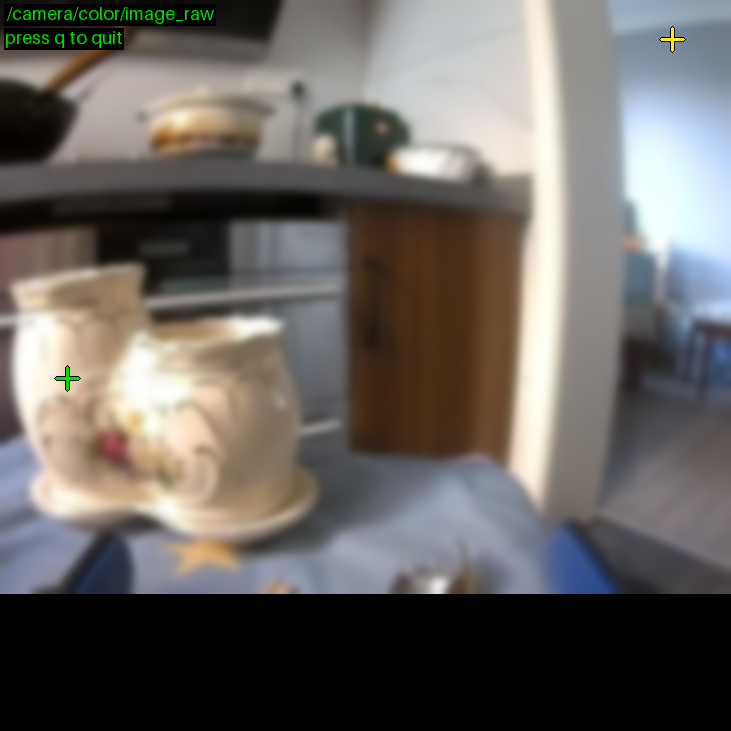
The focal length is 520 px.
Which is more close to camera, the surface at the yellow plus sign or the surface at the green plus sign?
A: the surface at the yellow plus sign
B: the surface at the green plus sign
B: the surface at the green plus sign
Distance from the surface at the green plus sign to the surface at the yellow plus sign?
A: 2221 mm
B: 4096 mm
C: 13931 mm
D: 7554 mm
B: 4096 mm
